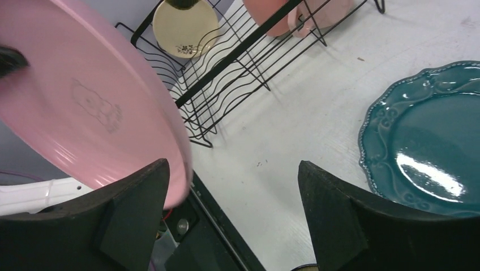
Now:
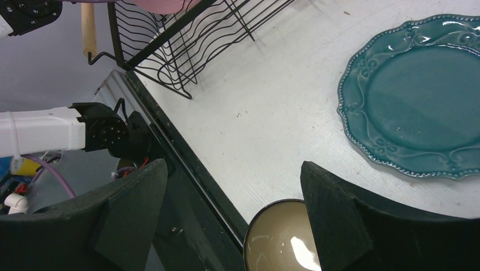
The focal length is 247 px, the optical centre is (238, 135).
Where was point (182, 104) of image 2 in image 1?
[204, 153]
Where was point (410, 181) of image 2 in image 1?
hidden
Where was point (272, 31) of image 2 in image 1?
[287, 79]
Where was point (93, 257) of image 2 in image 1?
on the gripper
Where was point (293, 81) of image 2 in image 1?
[311, 129]
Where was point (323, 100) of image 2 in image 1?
[344, 150]
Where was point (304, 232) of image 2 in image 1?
out of view
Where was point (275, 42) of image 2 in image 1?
[291, 90]
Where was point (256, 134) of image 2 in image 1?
[278, 184]
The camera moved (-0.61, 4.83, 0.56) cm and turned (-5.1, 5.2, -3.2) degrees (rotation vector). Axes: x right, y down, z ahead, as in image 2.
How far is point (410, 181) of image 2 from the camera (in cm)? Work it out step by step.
Match in image 1: hidden, so can't triangulate
Depth: about 28.7 cm
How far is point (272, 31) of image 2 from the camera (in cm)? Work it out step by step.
Match in image 1: (287, 79)
Lens distortion: small
Without the rotation = (287, 79) rotated by (5.1, -5.2, 3.2) degrees = (269, 59)
Disparity in y = 59 - 31 = 28 px
Pixels from centre = 59 - 135 = -76 px
Depth = (focal length * move down - pixels from centre * move ahead) / disparity = (247 * 4.83 - (-76) * 0.56) / 28 = (1193.01 - (-42.56)) / 28 = 1235.57 / 28 = 44.1 cm
